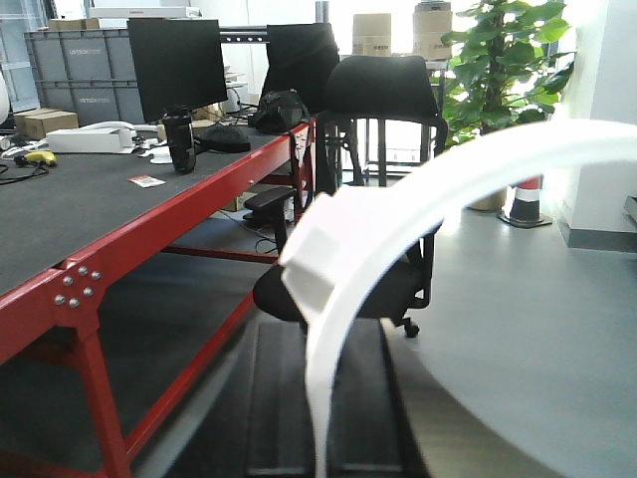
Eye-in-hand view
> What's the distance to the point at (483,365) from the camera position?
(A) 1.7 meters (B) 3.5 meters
A
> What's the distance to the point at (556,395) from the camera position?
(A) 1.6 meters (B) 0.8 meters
A
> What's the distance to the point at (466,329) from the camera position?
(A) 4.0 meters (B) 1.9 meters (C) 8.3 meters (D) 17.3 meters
B
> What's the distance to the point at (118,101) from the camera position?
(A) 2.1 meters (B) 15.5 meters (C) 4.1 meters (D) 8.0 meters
A
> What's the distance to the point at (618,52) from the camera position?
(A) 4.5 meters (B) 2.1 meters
B
